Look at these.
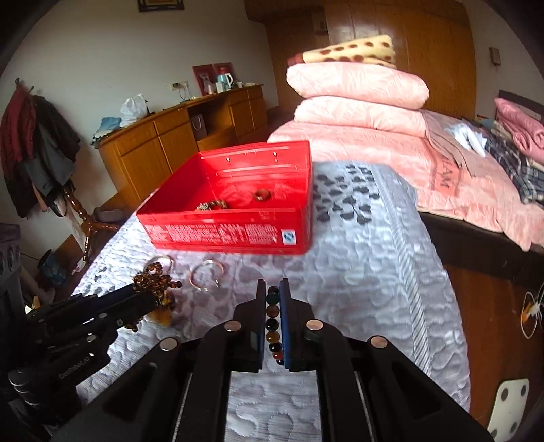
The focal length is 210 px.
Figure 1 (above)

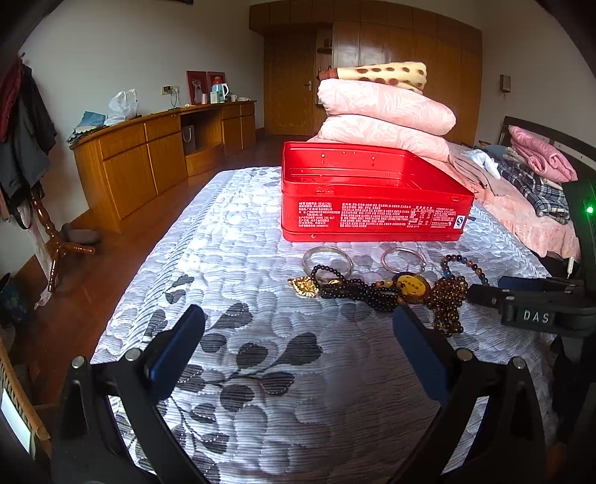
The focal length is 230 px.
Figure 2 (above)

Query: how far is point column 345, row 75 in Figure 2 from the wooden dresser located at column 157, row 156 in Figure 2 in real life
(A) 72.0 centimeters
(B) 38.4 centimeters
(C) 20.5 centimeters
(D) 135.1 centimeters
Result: D
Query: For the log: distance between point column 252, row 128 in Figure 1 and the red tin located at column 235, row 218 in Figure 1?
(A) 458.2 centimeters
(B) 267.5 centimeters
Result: B
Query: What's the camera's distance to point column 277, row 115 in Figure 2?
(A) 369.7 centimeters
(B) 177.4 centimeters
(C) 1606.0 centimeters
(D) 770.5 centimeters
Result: A
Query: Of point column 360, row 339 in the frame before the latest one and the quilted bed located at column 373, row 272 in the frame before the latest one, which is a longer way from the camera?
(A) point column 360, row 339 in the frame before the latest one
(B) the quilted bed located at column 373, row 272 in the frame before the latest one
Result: B
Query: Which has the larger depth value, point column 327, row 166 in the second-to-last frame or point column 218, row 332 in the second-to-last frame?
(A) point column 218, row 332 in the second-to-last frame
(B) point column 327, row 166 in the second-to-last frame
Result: B
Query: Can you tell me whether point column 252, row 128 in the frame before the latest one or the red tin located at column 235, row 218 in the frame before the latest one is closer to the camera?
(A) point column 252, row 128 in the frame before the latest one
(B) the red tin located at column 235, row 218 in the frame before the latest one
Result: B
